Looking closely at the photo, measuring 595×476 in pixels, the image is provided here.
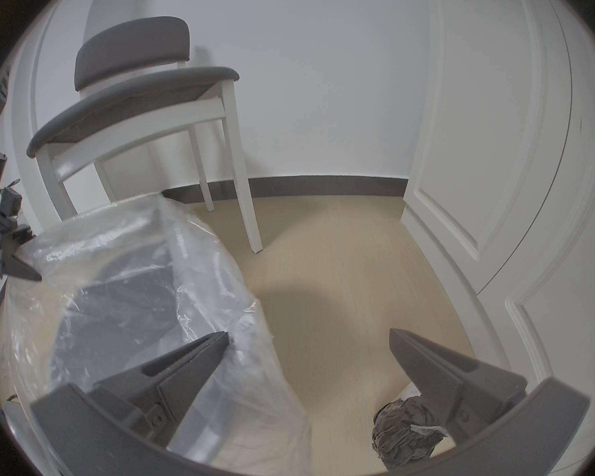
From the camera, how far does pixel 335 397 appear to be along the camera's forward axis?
21.3 centimetres

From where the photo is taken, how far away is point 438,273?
1.245ft

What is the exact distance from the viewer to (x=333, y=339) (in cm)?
29.5

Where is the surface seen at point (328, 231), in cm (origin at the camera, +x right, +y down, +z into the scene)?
(10.2, -2.3, 56.2)

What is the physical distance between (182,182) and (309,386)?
0.91 metres

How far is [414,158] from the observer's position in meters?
0.45

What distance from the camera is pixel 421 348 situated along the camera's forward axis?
0.06 m

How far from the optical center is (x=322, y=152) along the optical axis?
0.66 metres

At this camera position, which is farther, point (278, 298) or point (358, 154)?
point (358, 154)

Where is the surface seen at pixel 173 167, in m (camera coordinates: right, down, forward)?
(-0.575, -0.331, 0.684)

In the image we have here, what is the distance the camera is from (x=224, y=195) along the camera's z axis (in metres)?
0.77

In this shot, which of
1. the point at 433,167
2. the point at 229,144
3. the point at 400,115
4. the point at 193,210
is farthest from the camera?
the point at 193,210

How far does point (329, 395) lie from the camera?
0.712ft

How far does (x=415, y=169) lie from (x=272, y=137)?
52.2cm

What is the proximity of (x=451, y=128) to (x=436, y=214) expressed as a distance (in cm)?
21.8

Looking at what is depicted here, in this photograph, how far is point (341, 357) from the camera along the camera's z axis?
0.27 m

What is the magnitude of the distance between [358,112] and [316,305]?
0.67 metres

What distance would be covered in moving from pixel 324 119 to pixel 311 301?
62.1 cm

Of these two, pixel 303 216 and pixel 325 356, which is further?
pixel 303 216

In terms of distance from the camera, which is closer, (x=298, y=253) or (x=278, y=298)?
(x=278, y=298)

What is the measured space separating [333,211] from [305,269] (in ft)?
1.01

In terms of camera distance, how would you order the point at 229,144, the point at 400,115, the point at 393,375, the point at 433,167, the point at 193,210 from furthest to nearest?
the point at 193,210 → the point at 400,115 → the point at 433,167 → the point at 229,144 → the point at 393,375

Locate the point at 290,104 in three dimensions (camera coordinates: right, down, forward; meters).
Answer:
(-0.032, -0.485, 0.550)
